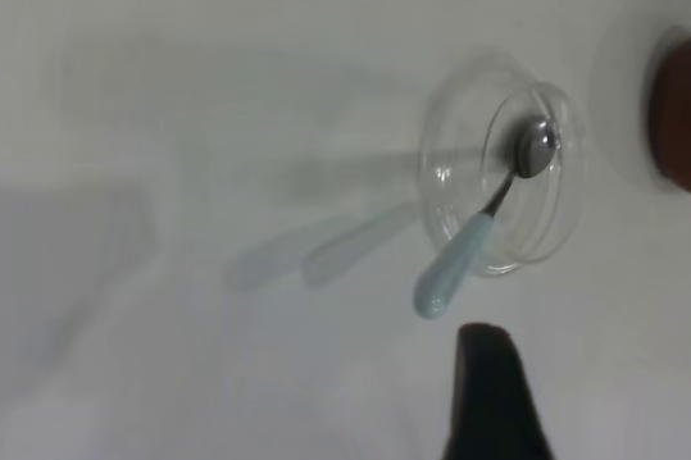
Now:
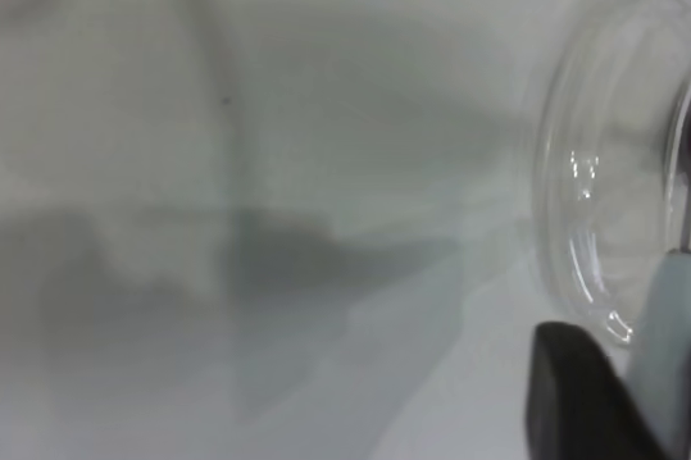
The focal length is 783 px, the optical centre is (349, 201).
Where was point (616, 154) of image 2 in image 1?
[468, 158]
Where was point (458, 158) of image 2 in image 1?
[369, 178]
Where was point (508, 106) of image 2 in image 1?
[395, 146]
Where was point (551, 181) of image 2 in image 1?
[427, 180]
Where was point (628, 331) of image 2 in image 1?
[493, 257]
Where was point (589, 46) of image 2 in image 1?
[440, 103]
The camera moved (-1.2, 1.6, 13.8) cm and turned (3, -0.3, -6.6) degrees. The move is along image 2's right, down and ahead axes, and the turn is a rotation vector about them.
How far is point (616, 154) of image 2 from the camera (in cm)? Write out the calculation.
Match in image 1: (468, 158)
Lens distortion: small
Corrected for the turn = (468, 158) rotated by (-3, 0.3, 6.6) degrees = (474, 213)
Parallax in x = 474 - 616 = -142 px
Pixels from centre = 474 - 349 = 125 px
Depth = (focal length * move right - pixels from centre * move ahead) / parallax = (783 * (-1.2) - 125 * 13.8) / (-142) = (-939.6 - 1725) / (-142) = -2664.6 / (-142) = 18.8 cm
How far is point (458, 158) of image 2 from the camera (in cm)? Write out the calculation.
Match in image 1: (369, 178)
Lens distortion: small
Corrected for the turn = (369, 178) rotated by (-3, 0.3, 6.6) degrees = (373, 222)
Parallax in x = 373 - 458 = -85 px
Pixels from centre = 373 - 349 = 24 px
Depth = (focal length * move right - pixels from centre * move ahead) / parallax = (783 * (-1.2) - 24 * 13.8) / (-85) = (-939.6 - 331.2) / (-85) = -1270.8 / (-85) = 15.0 cm
